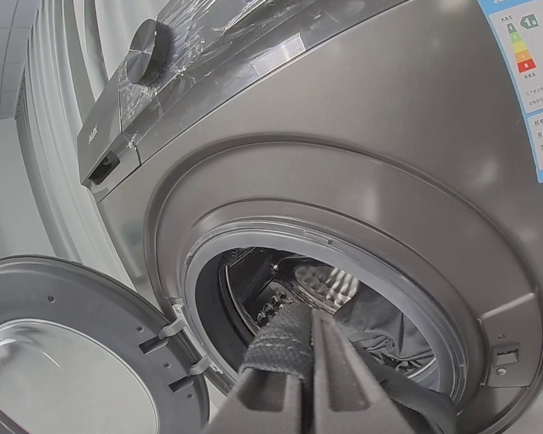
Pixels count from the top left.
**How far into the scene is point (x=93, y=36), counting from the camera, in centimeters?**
Roughly 102.4 cm.

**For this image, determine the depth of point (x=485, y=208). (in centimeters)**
The depth is 11.3 cm.

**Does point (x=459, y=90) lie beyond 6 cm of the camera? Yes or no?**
yes

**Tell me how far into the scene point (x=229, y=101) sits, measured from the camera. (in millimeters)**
About 169 mm.

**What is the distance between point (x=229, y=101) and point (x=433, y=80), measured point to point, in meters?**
About 0.133 m apart.

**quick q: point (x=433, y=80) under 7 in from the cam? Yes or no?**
yes

